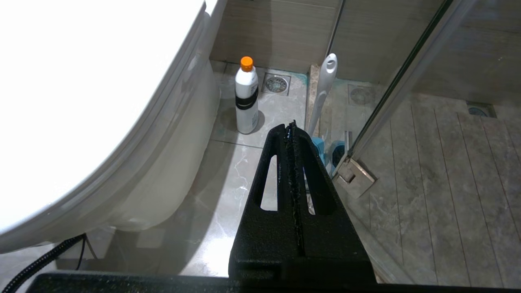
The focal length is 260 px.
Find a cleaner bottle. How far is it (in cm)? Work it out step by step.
Pixel: (246, 96)
Edge pixels: (235, 95), (258, 95)
Apparent span = 258 - 235 = 23 px
Physical span ≈ 6.2 cm
Depth = focal length · physical span / apparent span = 260 · 6.2 / 23 = 70.1 cm
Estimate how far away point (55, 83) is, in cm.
36.3
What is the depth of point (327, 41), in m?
0.827
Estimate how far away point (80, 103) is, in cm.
34.5
